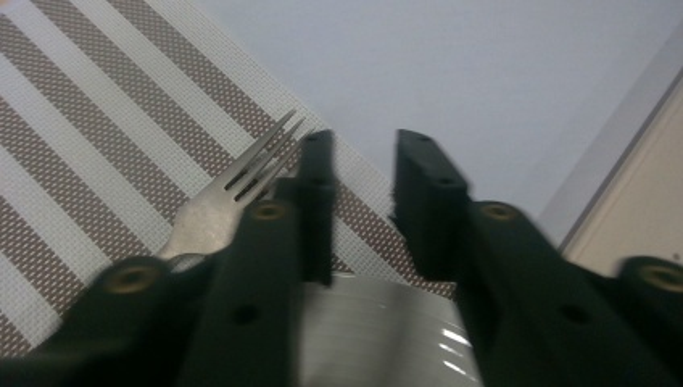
The direct distance between the metal fork at (218, 200) and point (366, 249) works out to 2.4 in.
The depth of point (149, 116) is 5.6 in.
Of point (232, 291) and point (366, 249), nearest the camera position is point (232, 291).
Seen from the camera, the metal fork at (218, 200) lies at a depth of 5.3 in.
Point (559, 233) is more remote from the camera than point (260, 215) by 2.4 in.
From the lens, point (342, 245) is about 5.2 in away.
